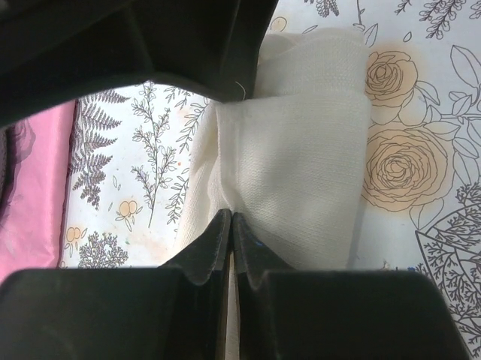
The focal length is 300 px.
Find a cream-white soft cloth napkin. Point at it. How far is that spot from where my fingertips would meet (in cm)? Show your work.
Where the fingertips would meet: pixel (231, 218), depth ~ 14.9 cm
Cream-white soft cloth napkin: pixel (278, 157), depth ~ 13.3 cm
Forward = object depth - fingertip depth = 13.3 - 14.9 = -1.6 cm
Right of the fingertips ~ 2.1 cm
Down from the fingertips ~ -2.9 cm
Total distance = sqrt(forward**2 + right**2 + down**2) = sqrt((-1.6)**2 + 2.1**2 + (-2.9)**2) = 3.9 cm
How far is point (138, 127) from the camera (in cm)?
20.1
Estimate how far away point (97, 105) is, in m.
0.224
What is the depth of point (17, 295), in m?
0.032
